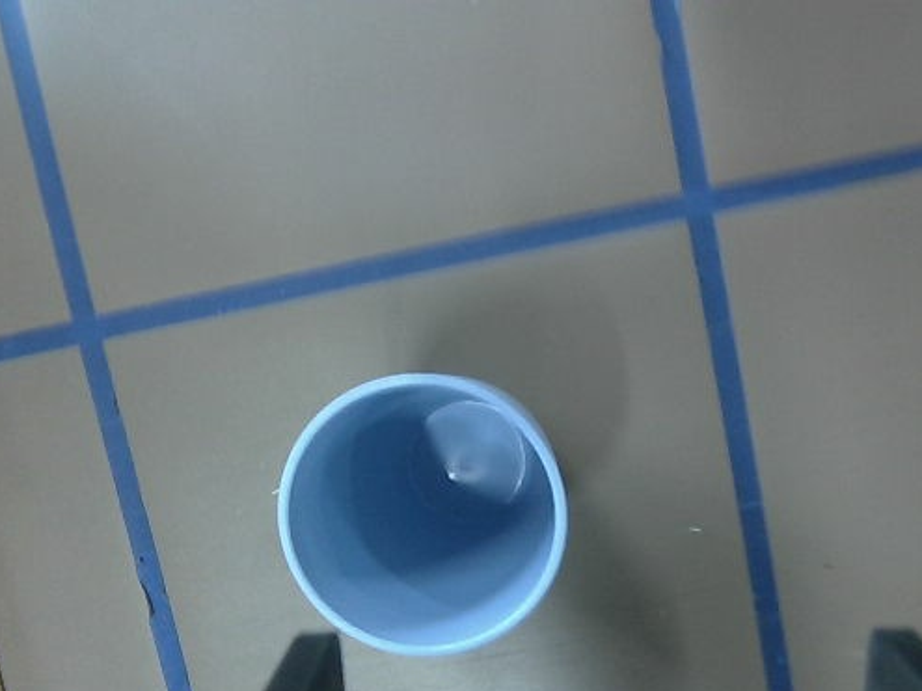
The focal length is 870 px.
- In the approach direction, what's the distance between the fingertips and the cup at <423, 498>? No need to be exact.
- roughly 18 cm
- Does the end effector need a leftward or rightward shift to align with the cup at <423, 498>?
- left
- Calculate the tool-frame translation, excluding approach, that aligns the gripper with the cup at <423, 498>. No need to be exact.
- left: 6 cm, down: 2 cm
